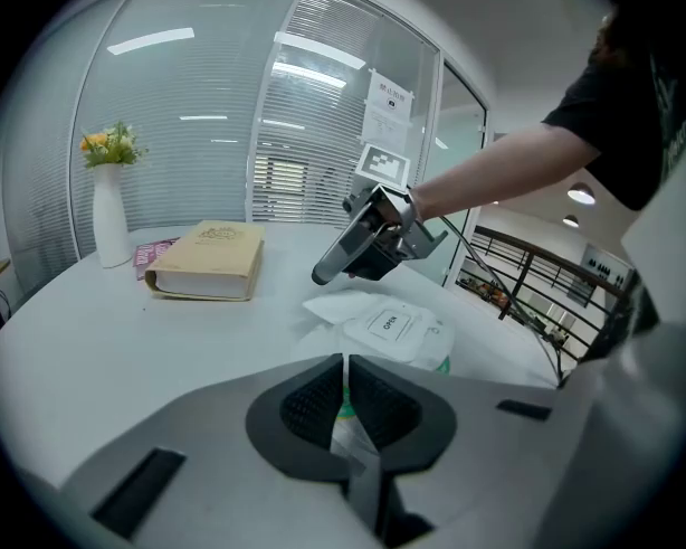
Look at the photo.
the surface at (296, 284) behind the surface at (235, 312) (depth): 93 mm.
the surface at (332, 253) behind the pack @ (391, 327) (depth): 45 mm.
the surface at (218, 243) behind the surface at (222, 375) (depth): 131 mm.
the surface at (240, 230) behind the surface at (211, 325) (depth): 146 mm.
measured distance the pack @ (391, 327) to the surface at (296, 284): 197 mm.
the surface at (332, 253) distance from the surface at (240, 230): 248 mm.
